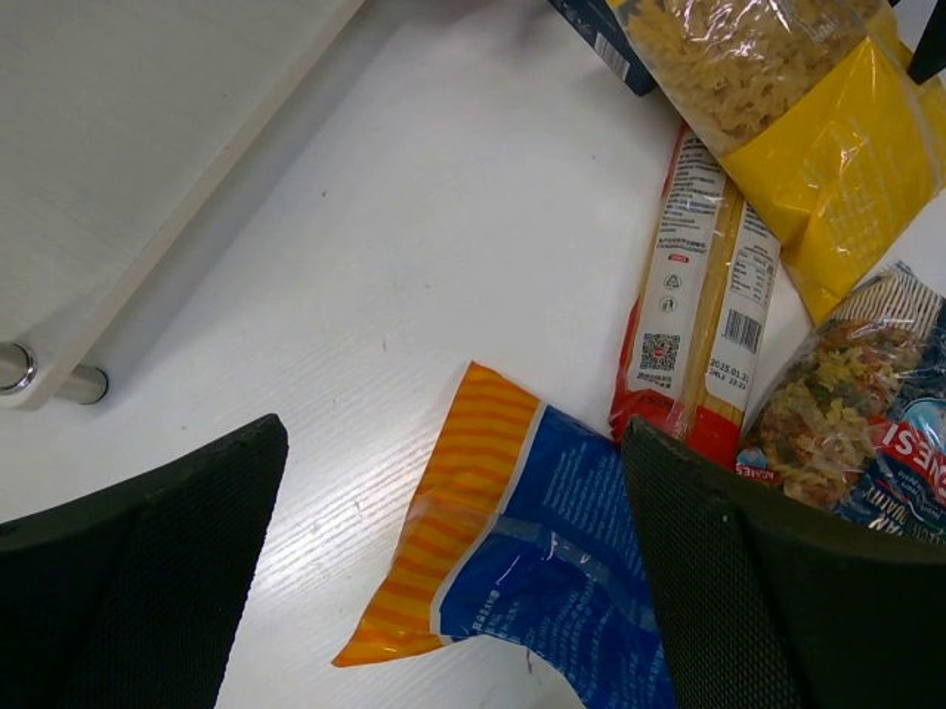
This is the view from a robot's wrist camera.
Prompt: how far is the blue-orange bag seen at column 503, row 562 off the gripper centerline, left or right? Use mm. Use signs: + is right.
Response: 20

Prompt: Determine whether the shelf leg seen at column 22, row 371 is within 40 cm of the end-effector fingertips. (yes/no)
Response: Yes.

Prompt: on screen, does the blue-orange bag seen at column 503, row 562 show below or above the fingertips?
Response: Below.

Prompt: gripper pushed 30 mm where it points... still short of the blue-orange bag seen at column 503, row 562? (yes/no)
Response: No.

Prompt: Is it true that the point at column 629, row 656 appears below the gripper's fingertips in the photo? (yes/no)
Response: Yes.

